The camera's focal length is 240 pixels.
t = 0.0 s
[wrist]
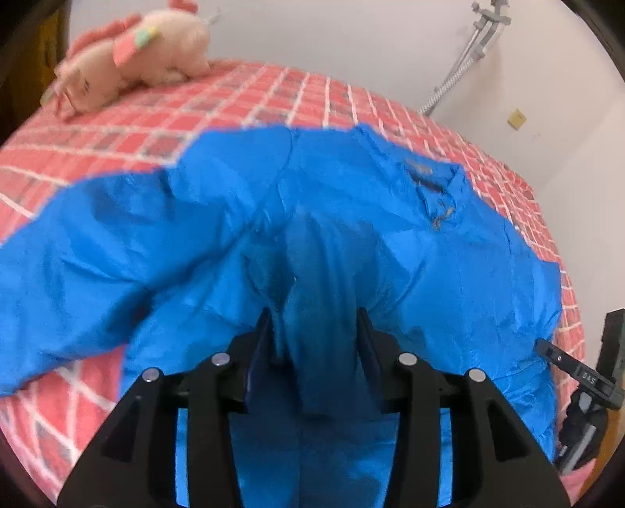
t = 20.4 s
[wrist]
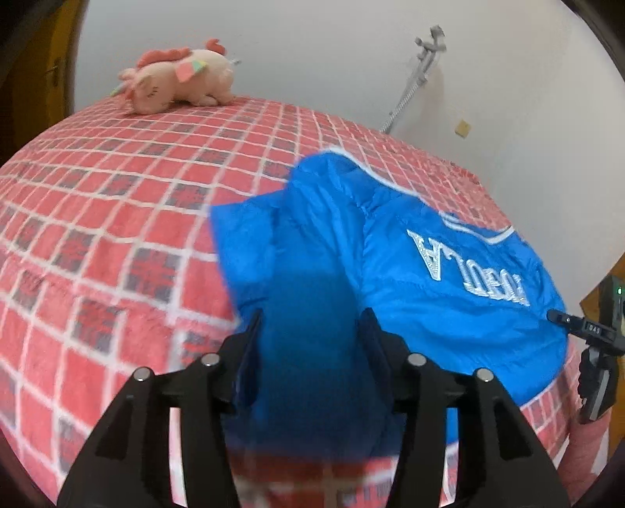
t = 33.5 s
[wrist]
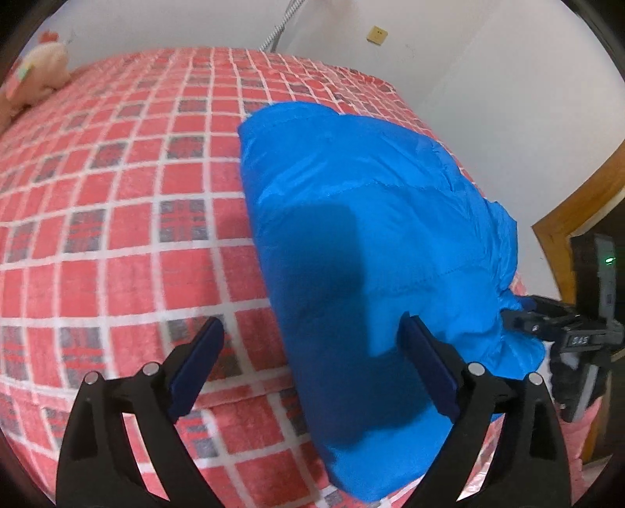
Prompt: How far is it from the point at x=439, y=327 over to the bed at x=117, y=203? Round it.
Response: 26 cm

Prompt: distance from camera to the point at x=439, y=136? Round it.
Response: 115 cm

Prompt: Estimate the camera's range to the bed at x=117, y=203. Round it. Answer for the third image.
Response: 15 cm

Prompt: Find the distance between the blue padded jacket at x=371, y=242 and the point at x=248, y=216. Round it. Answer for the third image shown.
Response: 11 cm

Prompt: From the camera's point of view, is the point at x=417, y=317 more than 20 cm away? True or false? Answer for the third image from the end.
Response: false

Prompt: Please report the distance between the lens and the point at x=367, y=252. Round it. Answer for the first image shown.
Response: 15 cm

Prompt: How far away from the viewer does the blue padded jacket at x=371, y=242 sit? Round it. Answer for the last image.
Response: 13 cm

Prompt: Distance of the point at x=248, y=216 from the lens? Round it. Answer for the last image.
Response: 20 cm

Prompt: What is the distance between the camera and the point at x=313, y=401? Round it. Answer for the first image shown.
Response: 11 cm

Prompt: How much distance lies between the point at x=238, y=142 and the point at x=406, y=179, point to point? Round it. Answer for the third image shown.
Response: 19 cm

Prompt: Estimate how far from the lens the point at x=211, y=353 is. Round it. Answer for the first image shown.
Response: 11 cm

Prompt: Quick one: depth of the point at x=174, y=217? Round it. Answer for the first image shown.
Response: 12 cm

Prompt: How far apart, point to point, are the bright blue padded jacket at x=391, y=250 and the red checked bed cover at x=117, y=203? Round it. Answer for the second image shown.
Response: 26 cm

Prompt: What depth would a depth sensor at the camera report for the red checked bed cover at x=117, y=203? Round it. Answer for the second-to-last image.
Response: 18 cm

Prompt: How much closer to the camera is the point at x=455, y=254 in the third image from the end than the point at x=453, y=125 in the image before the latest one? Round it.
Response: 80 cm

